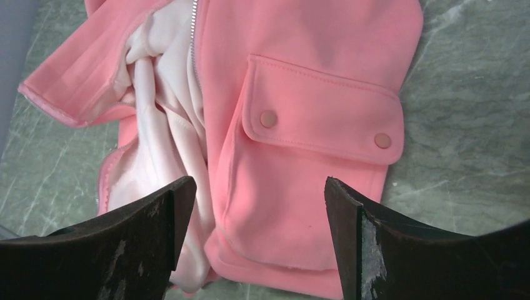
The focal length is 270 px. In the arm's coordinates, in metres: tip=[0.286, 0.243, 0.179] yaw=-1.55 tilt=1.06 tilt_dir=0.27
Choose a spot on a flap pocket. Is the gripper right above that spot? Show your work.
Flap pocket: at (314, 110)
Going straight down, the gripper lands at: (314, 184)
Error right in the picture ≈ 0.006 m
Error up in the picture ≈ 0.066 m
Picture right, in the arm's axes = (cos(yaw), sin(yaw)) = (cos(-1.55), sin(-1.55)) = (0.021, -1.000)
Picture up, in the arm's axes = (-sin(yaw), cos(yaw)) = (1.000, 0.021)
Move = error right × picture right + error up × picture up = 0.006 × (0.021, -1.000) + 0.066 × (1.000, 0.021) = (0.066, -0.005) m
Goal = tip + move = (0.286, 0.243) + (0.066, -0.005) = (0.352, 0.238) m
Length of the move = √(0.066² + (-0.005)²) = 0.066 m
Lined up (within 0.02 m)? 0.066 ≥ 0.02, so no
